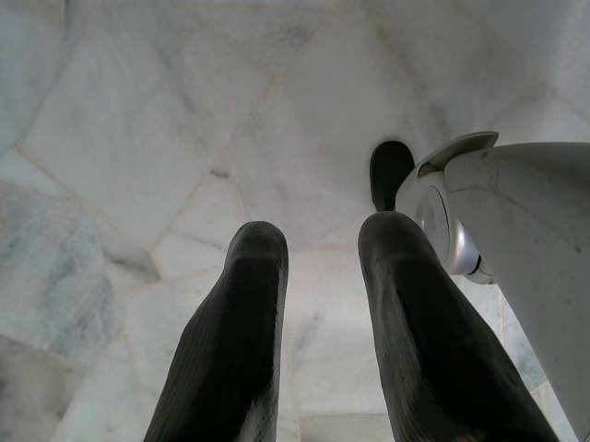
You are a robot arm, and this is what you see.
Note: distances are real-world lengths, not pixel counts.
pixel (x=305, y=226) to pixel (x=203, y=63) straight line ... 31 centimetres
nearer of pixel (x=49, y=336) and pixel (x=553, y=135) ... Pixel (x=553, y=135)
camera proximity pixel (x=85, y=310) vs pixel (x=203, y=63) ... Pixel (x=203, y=63)
pixel (x=44, y=349) z distance from camera ... 73 centimetres
depth at pixel (x=147, y=250) ... 67 centimetres
